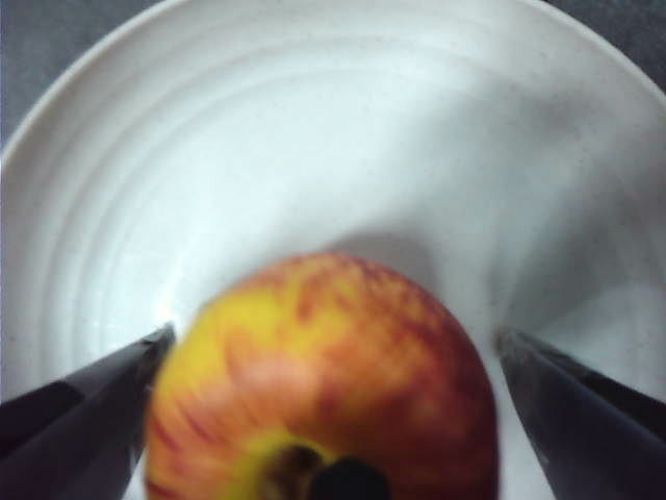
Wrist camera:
is the plate @ (472, 146) left or right of the apple @ (327, 359) in this picture?

Right

Okay, so there's the apple @ (327, 359). Is the plate @ (472, 146) farther from the camera than that, or closer?

Farther

To get to the apple @ (327, 359), does the plate @ (472, 146) need to travel up or down in the frame?

Down

